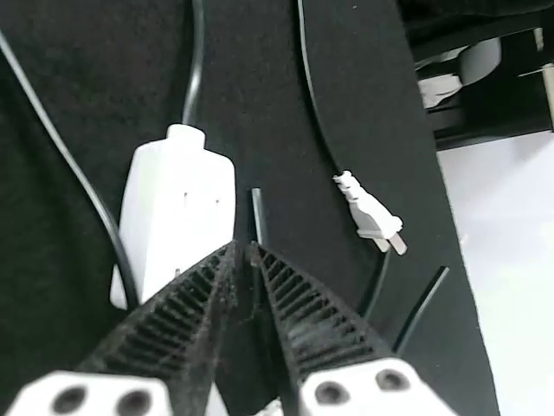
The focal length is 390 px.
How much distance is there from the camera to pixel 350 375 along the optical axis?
0.078 meters

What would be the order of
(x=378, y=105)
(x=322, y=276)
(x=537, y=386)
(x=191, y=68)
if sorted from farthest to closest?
(x=537, y=386) → (x=378, y=105) → (x=322, y=276) → (x=191, y=68)

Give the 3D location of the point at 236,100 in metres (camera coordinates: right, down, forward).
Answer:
(-0.014, -0.040, 0.156)

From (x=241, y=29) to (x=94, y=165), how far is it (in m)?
0.086

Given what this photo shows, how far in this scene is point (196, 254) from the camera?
11.9 cm

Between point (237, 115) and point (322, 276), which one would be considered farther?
point (322, 276)

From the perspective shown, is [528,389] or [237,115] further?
[528,389]

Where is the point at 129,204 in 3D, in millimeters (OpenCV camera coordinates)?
(-42, 0, 115)

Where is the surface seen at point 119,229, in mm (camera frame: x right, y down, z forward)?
(-45, 8, 116)

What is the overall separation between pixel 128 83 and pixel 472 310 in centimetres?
30.4

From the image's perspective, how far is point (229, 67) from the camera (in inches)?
6.12

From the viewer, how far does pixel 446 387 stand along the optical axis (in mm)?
263

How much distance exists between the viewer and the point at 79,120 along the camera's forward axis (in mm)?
112

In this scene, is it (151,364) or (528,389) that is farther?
(528,389)

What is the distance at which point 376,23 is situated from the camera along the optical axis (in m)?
0.248

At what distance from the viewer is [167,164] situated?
0.113 meters

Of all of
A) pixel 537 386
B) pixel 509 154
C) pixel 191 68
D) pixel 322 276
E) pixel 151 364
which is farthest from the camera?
pixel 509 154

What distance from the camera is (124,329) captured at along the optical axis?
0.290 feet

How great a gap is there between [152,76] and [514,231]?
132.6 centimetres

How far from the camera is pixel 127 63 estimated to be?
0.409 ft

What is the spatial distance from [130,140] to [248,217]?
53 mm

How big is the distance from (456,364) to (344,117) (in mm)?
197

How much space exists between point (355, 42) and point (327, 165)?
82 millimetres
